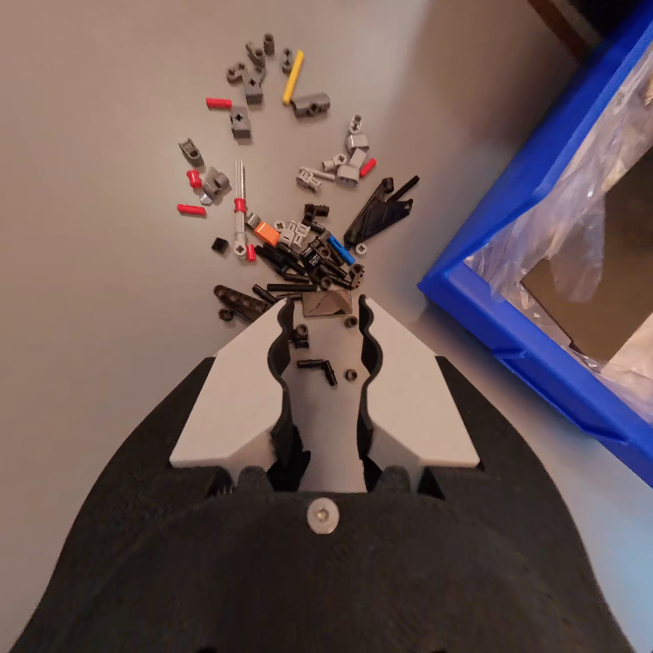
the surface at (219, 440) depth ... 2.6 inches
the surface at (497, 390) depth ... 7.6 inches
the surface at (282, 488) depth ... 6.5 inches
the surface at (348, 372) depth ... 6.8 inches
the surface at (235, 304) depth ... 6.5 inches
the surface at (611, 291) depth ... 6.8 inches
